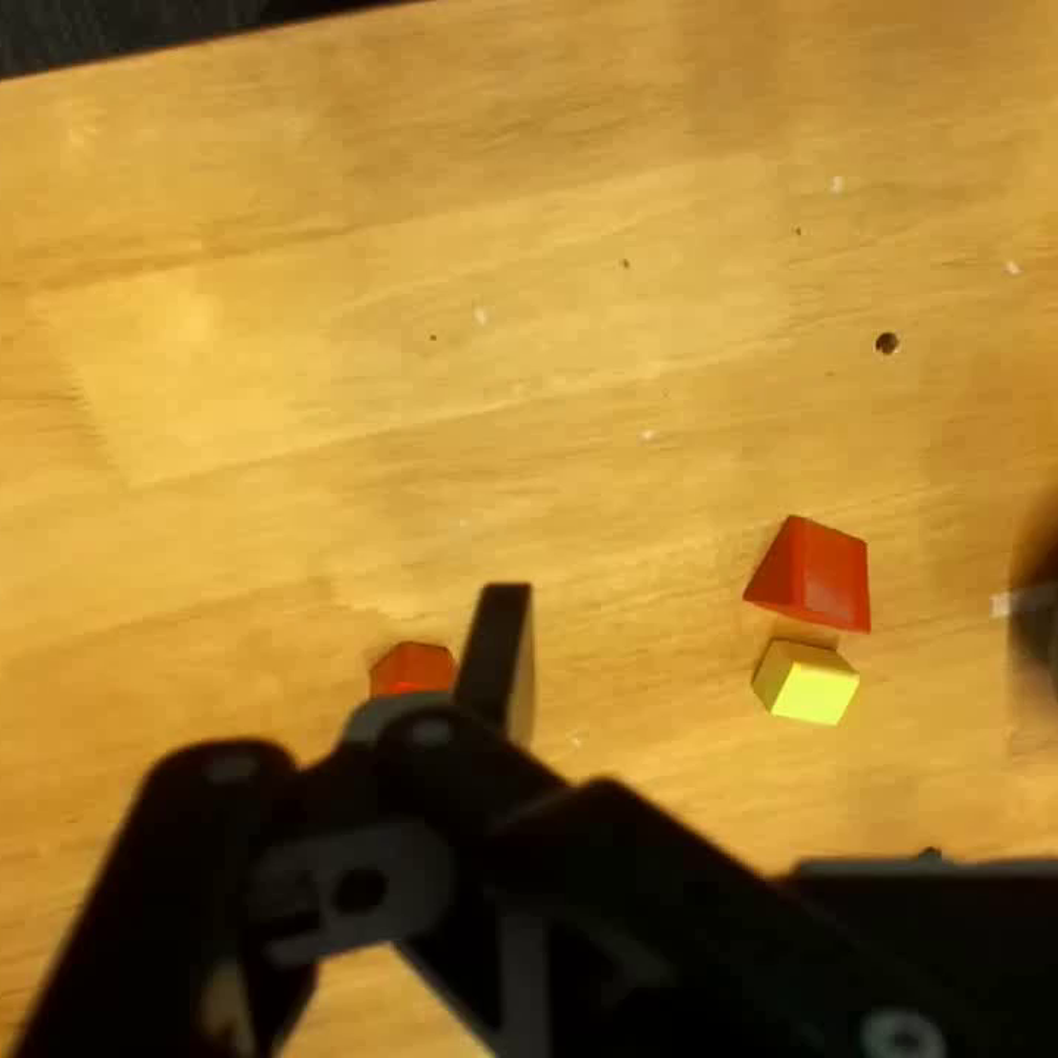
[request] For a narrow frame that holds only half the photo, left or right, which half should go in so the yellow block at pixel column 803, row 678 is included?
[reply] right
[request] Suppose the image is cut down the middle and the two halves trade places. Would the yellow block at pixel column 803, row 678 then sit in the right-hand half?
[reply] no
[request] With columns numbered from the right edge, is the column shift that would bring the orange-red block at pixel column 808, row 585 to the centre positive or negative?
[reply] positive
